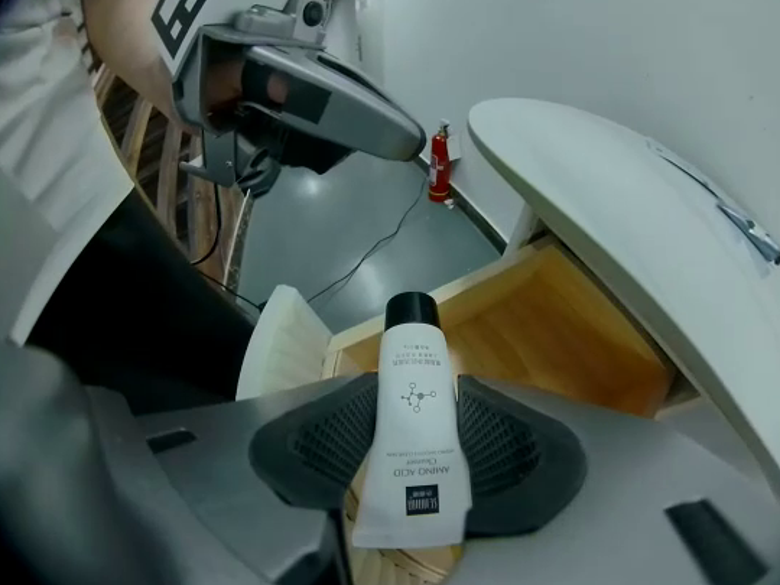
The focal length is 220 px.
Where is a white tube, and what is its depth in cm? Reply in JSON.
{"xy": [431, 461], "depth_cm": 7.3}
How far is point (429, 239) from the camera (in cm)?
116.4
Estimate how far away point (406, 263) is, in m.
1.057
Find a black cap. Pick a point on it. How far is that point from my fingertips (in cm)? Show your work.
Where the fingertips would meet: pixel (405, 371), depth ≈ 10.7 cm
Black cap: pixel (412, 306), depth ≈ 11.8 cm
Forward = object depth - fingertip depth = 11.8 - 10.7 = 1.1 cm
Right of the fingertips ≈ 0.3 cm
Down from the fingertips ≈ -3.2 cm
Distance = √(forward² + right² + down²) = √(1.1² + 0.3² + (-3.2)²) = 3.4 cm
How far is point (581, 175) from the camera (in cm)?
10.4
